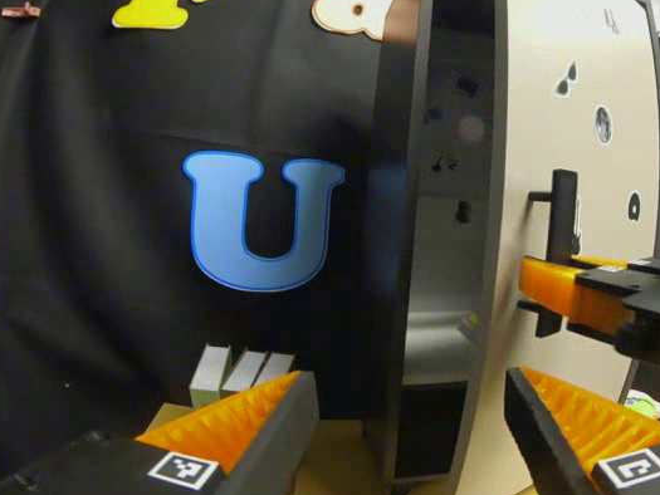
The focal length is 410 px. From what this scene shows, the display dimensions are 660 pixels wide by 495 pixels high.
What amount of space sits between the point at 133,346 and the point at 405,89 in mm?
813

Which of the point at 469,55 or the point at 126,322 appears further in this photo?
the point at 126,322

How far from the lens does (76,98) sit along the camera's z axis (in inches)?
27.80

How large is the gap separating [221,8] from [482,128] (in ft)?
2.149

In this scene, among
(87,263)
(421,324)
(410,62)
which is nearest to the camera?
(410,62)

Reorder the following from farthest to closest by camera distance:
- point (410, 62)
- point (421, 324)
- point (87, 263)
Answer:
point (87, 263) → point (421, 324) → point (410, 62)

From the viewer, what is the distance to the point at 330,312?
0.880 metres

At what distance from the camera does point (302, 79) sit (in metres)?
0.798

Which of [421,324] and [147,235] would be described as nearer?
[421,324]

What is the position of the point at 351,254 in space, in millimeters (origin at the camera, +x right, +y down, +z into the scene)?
(45, 17, 867)

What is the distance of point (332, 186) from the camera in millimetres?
840

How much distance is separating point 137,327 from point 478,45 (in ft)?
3.273

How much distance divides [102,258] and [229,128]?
421mm

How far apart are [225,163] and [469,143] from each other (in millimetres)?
495

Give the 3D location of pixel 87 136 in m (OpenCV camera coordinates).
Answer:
(-0.539, -0.239, 0.728)

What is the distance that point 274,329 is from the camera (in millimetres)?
867

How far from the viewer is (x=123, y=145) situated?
749 mm

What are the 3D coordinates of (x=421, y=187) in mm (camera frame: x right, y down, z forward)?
(167, -123, 713)

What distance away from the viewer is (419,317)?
0.712 meters

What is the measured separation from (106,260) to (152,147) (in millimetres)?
290

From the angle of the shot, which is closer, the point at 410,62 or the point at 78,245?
the point at 410,62

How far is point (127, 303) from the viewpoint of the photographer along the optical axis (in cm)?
80.1

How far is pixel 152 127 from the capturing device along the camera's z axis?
2.477 feet
